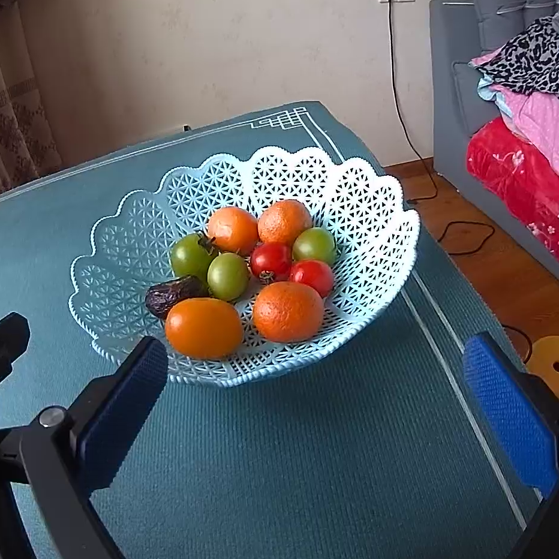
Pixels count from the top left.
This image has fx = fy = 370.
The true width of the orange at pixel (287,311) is 38 mm.
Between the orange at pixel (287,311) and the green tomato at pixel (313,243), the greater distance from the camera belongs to the green tomato.
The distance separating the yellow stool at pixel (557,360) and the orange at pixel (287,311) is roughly 907 mm.
